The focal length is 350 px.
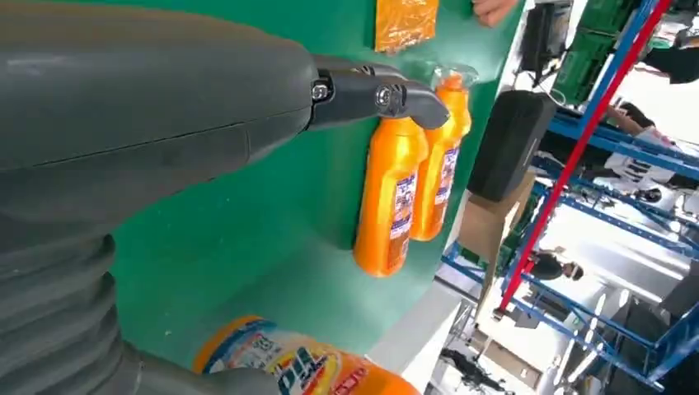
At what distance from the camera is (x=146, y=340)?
0.992 feet
